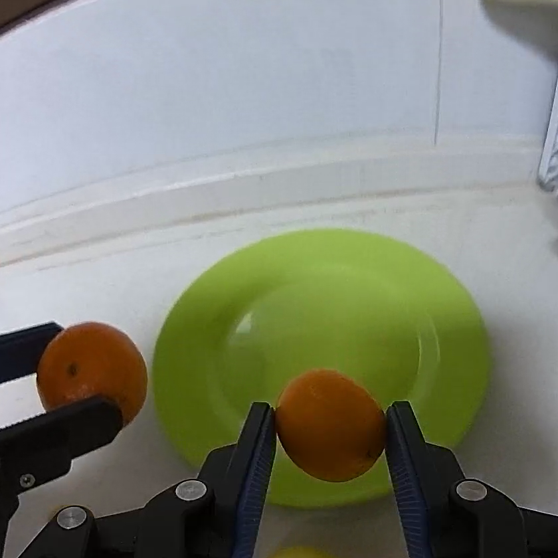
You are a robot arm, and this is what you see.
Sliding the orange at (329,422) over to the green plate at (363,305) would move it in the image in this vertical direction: up.
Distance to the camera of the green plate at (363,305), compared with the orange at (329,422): farther.
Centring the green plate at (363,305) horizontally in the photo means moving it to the left.
